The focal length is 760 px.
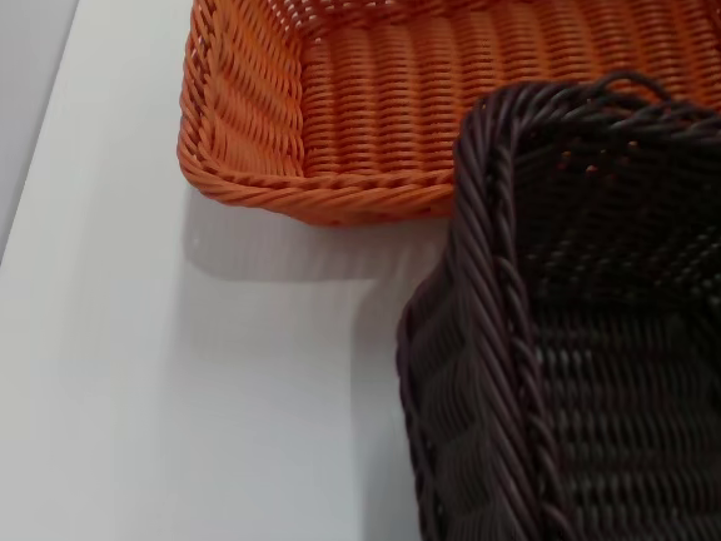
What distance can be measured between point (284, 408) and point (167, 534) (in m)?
0.088

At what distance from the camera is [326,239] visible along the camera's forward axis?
0.461m

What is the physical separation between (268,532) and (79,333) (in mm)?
177

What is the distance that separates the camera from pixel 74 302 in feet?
1.577

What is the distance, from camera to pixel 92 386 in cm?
45.1

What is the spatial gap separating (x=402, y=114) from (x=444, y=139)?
1.33 inches

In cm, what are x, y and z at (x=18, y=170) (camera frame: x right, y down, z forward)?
(-24.7, -7.2, 54.8)

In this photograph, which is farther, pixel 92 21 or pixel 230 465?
pixel 92 21

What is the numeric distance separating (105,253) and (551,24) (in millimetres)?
321

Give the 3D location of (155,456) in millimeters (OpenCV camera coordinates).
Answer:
(-113, 103, 422)

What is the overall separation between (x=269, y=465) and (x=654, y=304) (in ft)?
0.711

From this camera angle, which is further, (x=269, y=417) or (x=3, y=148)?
(x=3, y=148)

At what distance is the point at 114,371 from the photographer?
17.77 inches

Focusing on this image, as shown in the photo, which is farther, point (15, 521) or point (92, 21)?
point (92, 21)

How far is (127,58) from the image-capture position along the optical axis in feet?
1.848

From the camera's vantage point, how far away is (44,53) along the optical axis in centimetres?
58.0

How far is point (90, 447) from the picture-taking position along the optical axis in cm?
43.3

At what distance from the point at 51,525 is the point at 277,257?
0.194 meters

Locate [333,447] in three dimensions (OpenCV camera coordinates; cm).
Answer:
(-1.4, 9.3, 40.2)

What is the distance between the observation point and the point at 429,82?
48.4 centimetres

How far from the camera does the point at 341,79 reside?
49.7 cm
